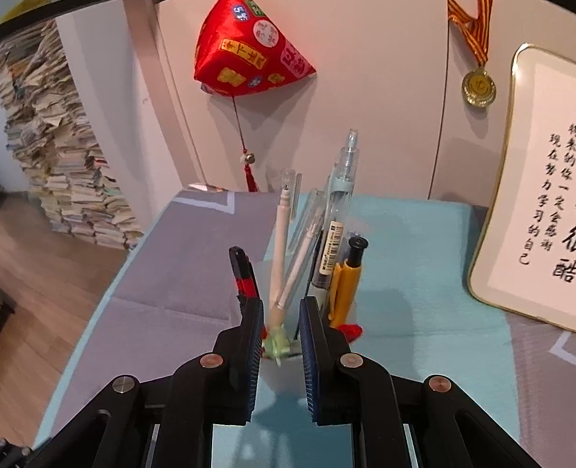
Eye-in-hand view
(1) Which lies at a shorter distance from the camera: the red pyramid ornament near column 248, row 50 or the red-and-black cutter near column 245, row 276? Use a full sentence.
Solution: Between the red pyramid ornament near column 248, row 50 and the red-and-black cutter near column 245, row 276, the one that comes first in depth is the red-and-black cutter.
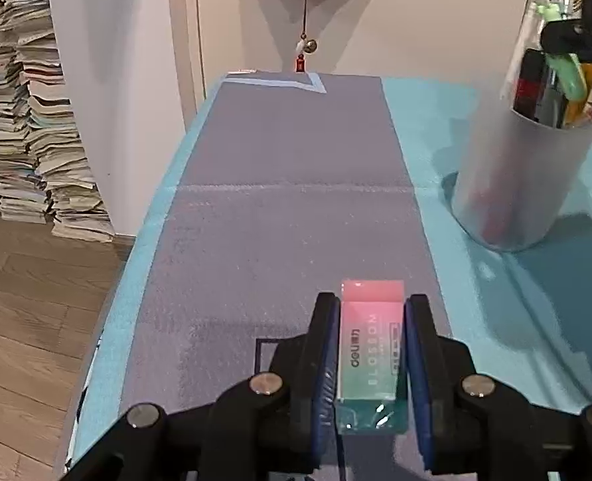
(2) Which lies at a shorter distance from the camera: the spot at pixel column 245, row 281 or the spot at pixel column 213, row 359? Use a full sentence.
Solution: Between the spot at pixel column 245, row 281 and the spot at pixel column 213, row 359, the one that comes first in depth is the spot at pixel column 213, row 359.
